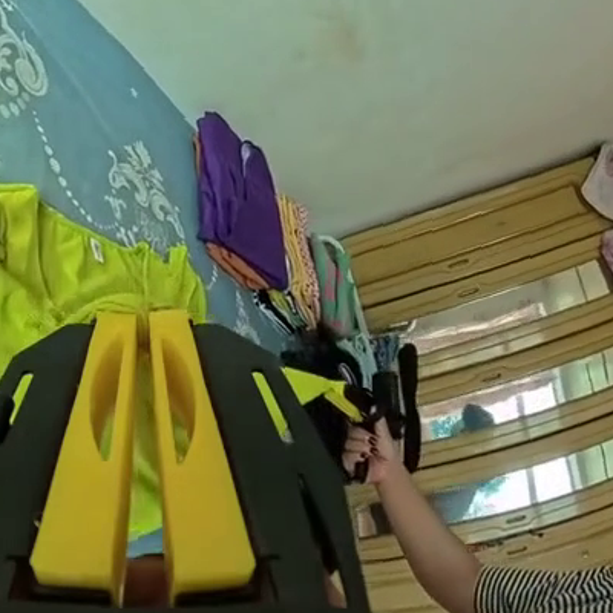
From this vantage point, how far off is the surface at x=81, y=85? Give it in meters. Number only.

0.640

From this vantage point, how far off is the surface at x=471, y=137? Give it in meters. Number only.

1.776

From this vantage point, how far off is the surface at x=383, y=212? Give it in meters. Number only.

2.231

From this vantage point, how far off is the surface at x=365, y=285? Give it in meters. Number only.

2.247

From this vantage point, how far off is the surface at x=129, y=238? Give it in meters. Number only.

0.671

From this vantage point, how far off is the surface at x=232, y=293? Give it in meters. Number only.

1.107

